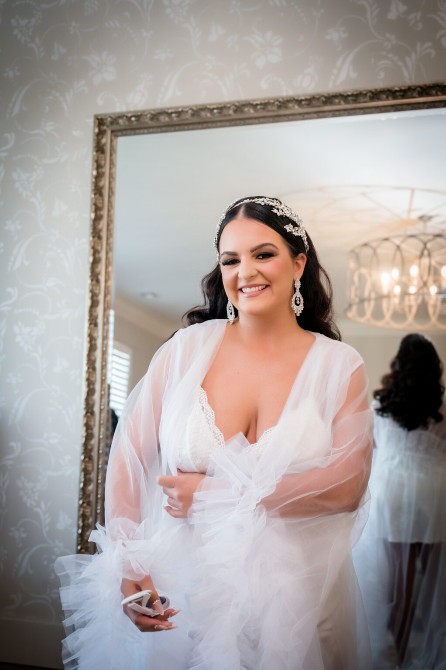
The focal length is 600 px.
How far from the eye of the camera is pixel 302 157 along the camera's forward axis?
2.16m

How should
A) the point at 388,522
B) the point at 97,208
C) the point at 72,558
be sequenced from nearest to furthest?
the point at 72,558 → the point at 388,522 → the point at 97,208

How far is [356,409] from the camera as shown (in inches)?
57.9

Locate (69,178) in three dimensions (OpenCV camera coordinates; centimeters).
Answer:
(-62, -63, 240)

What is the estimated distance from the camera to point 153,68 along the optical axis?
7.75 feet

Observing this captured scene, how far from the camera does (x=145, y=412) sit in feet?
5.13

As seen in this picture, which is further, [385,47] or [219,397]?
[385,47]

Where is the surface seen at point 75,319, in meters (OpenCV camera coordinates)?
(-0.57, -0.06, 2.34)

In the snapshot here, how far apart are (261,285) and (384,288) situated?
0.67 m

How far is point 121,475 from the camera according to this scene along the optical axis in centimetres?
152

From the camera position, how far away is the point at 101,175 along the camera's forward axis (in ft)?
7.70

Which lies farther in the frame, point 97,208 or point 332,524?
point 97,208

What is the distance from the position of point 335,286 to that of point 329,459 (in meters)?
0.81

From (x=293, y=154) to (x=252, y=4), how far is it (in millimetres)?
643

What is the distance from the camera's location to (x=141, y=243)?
228cm

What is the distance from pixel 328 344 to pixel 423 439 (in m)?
0.66

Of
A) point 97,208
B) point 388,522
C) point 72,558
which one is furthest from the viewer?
point 97,208

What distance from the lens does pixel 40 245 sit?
2.41 m

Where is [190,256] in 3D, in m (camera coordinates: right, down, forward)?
(-0.12, -0.28, 2.17)

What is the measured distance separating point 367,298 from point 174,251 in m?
0.71

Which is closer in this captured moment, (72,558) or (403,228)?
(72,558)

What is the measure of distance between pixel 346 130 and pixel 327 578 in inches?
59.8

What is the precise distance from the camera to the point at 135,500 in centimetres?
151
